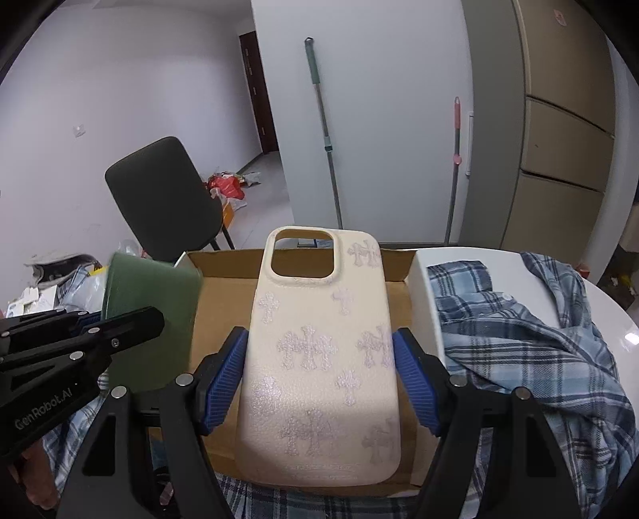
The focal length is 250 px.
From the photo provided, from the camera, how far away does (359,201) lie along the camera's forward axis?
1223mm

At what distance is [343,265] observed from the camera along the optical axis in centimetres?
13.9

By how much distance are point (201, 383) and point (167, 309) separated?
8.2 centimetres

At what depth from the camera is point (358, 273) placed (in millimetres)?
136

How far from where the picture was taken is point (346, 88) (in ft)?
2.813

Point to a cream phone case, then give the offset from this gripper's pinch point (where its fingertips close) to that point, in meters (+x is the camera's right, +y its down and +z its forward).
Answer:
(320, 359), offset (0.000, 0.005, -0.024)

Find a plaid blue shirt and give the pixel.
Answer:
(531, 351)

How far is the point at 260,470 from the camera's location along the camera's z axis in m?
0.071

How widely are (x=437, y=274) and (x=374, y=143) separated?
972mm

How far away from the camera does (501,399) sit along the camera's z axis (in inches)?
2.40

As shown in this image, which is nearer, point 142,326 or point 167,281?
point 142,326

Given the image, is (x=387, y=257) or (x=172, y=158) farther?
(x=172, y=158)

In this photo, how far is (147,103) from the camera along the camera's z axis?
133.3 cm

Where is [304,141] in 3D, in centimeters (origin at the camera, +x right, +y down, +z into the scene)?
(-6.7, -59.6, 105.7)

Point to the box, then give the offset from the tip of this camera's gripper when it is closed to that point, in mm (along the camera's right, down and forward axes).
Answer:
[216,315], offset (-102, 12, 96)

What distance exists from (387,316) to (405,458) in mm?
101

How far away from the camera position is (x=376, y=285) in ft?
0.432

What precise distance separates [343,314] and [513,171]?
85.6cm

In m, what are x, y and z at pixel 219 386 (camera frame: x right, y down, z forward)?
(-0.036, 0.043, 0.076)

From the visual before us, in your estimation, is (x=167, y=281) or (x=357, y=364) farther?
(x=167, y=281)

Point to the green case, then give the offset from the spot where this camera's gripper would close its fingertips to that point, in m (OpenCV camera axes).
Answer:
(154, 286), offset (-0.102, -0.024, -0.003)
